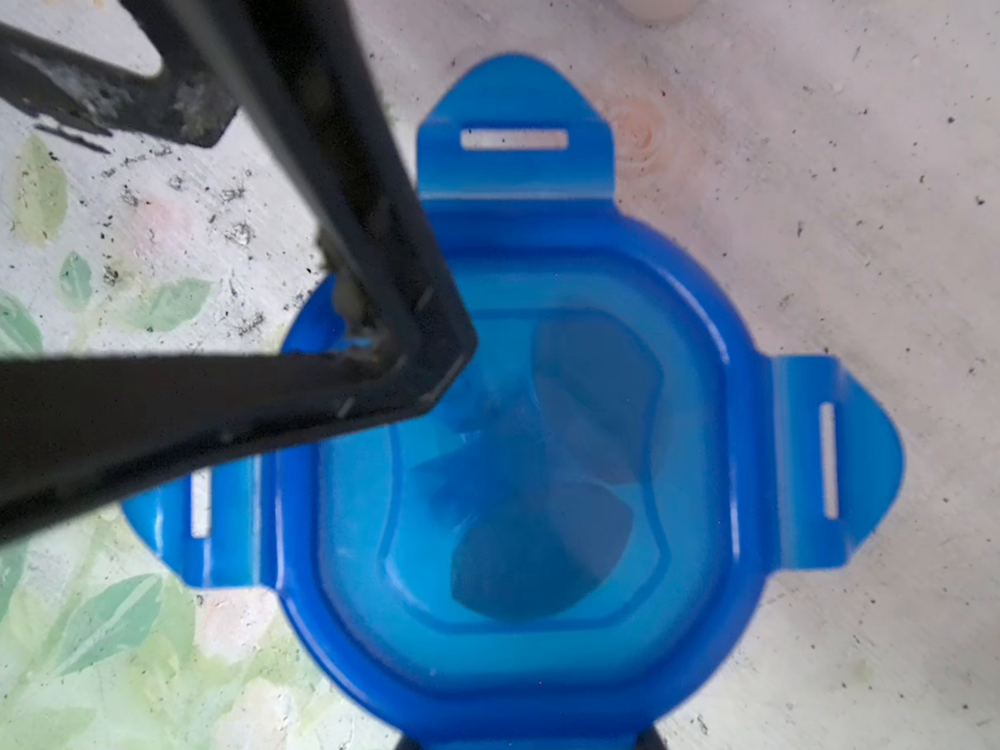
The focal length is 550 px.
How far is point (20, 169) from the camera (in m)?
0.229
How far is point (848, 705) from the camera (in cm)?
24.0
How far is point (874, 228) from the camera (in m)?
0.245
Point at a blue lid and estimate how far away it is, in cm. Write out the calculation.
Position in the image: (454, 596)
Opposite edges: (336, 681), (699, 267)
Apparent size = sqrt((699 - 336)^2 + (681 - 267)^2) = 551 px
True size: about 8.4 cm
Distance from the camera = focal length * true size / apparent size = 550 * 8.4 / 551 = 8.4 cm
